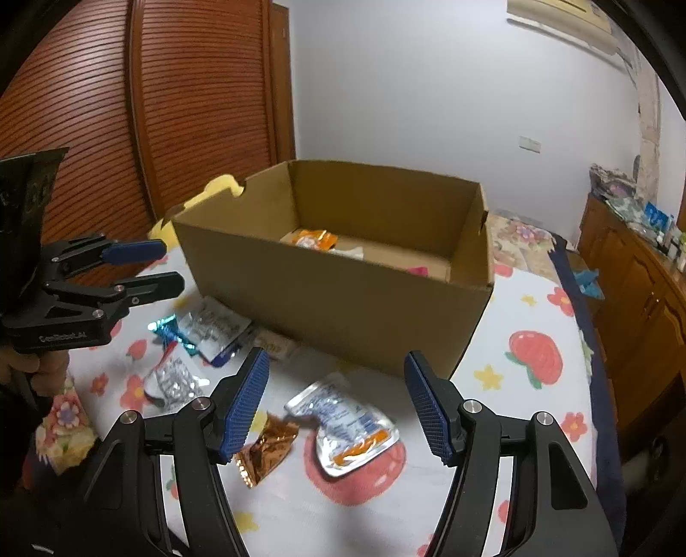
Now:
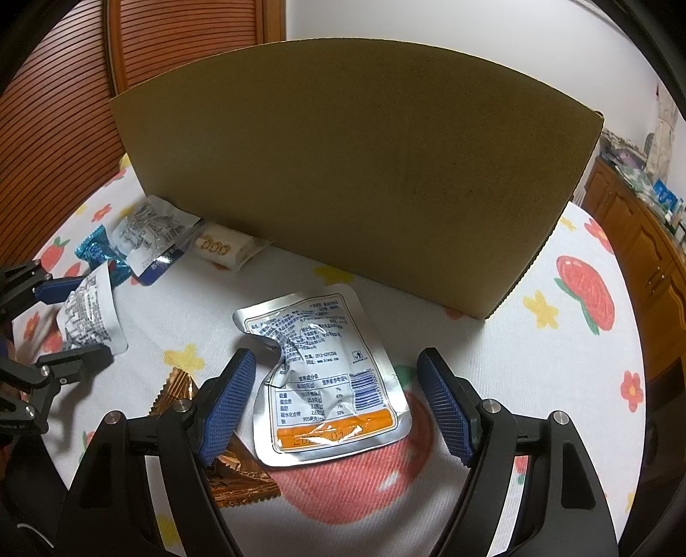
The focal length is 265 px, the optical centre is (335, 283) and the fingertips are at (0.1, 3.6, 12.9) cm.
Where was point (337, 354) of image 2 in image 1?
[347, 410]
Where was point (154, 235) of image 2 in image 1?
[219, 331]
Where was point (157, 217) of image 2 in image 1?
[218, 317]
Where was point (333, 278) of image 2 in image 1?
[345, 367]
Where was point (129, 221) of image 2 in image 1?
[194, 316]
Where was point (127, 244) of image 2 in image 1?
[196, 336]
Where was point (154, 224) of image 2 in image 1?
[218, 323]
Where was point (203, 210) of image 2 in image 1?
[252, 314]
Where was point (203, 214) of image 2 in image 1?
[252, 317]
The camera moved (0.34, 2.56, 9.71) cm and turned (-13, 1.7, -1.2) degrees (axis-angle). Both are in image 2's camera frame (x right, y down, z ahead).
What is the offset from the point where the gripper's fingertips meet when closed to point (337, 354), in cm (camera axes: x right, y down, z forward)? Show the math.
In image 1: (347, 410)
Lens distortion: too large to triangulate
Depth by eye ~ 11.0 cm
Right of the camera = (x - centre x) * depth / focal length = (337 - 335) * 11.0 / 265 = 0.1 cm
Down from the camera = (y - centre y) * depth / focal length = (354 - 283) * 11.0 / 265 = 2.9 cm
Offset = (right, down, depth) - fingertips = (0.1, 2.9, 11.0) - (0.1, 3.6, 12.9) = (0.0, -0.7, -1.9) cm
Would closing now pinch that exact spot? maybe
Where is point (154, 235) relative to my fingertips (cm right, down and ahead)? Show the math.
In image 1: (219, 331)
Lens distortion: too large to triangulate
Depth by eye ~ 16.0 cm
Right of the camera ~ -13.4 cm
Down from the camera ~ -3.6 cm
Offset = (right, down, depth) - fingertips = (-13.4, -3.6, 16.0) - (0.1, 3.6, 12.9) = (-13.5, -7.2, 3.1) cm
Would closing now pinch that exact spot? no
